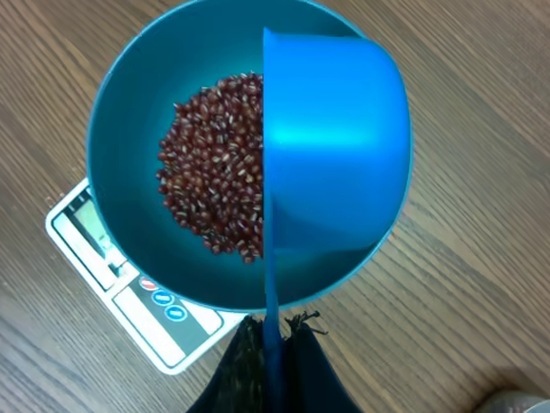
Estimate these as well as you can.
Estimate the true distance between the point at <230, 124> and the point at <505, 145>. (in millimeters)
218
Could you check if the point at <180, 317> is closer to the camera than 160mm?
no
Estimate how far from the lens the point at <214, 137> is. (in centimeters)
23.6
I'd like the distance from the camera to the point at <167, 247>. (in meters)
0.226
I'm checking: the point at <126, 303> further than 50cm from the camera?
no
